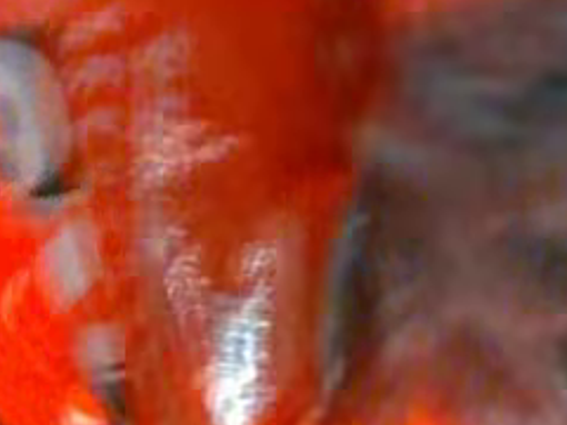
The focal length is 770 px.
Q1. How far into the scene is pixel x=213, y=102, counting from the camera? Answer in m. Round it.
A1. Estimated at 0.12 metres.

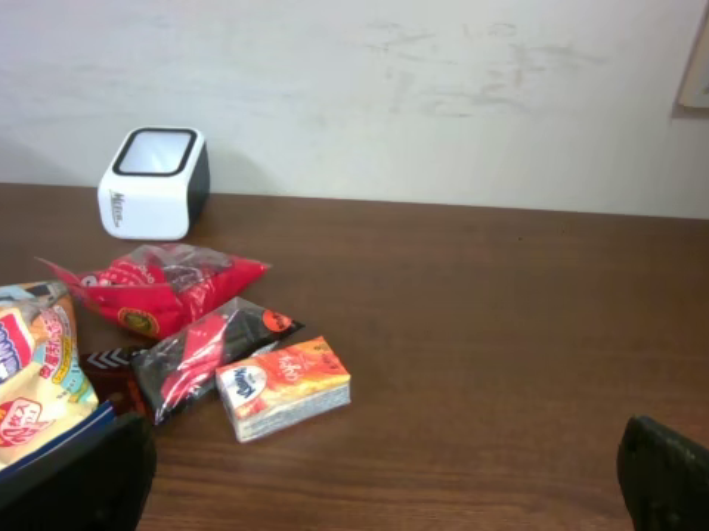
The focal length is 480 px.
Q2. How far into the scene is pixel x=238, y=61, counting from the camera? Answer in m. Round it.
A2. Estimated at 0.56 metres.

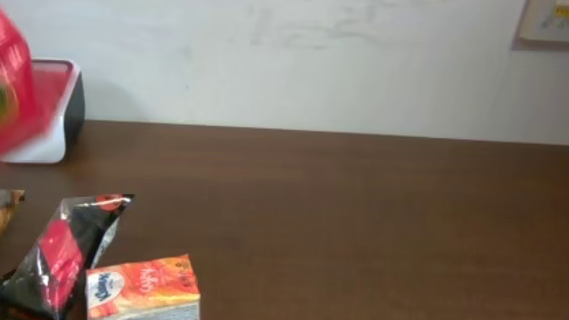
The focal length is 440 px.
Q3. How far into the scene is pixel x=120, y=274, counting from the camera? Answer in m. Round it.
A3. Estimated at 0.30 metres.

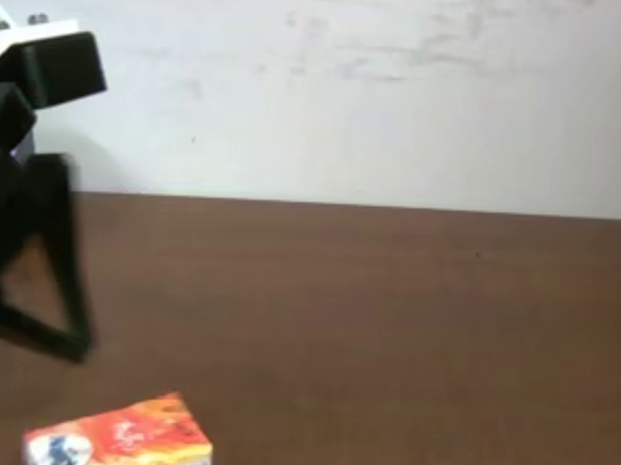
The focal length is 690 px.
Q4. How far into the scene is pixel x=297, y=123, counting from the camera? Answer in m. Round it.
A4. Estimated at 0.61 metres.

